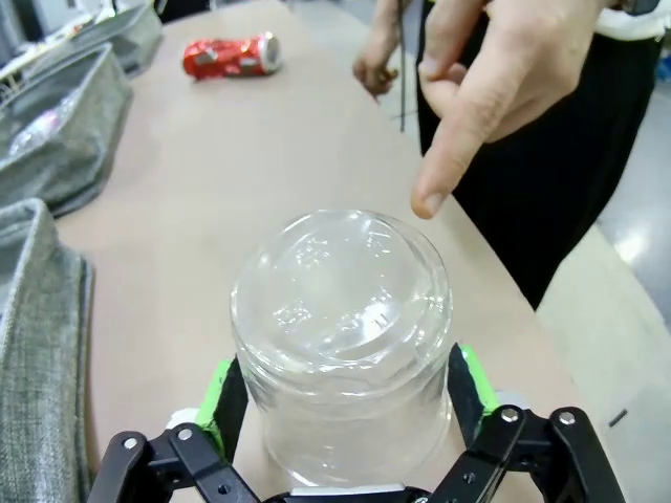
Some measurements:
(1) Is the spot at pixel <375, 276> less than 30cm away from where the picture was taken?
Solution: yes
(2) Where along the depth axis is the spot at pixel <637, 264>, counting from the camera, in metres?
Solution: 1.152m
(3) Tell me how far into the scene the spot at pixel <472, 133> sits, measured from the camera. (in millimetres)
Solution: 146mm
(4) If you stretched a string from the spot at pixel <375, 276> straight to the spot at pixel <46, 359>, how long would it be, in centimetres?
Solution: 18.3cm
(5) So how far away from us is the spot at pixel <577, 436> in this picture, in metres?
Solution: 0.078m
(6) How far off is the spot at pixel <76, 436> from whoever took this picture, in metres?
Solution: 0.163m
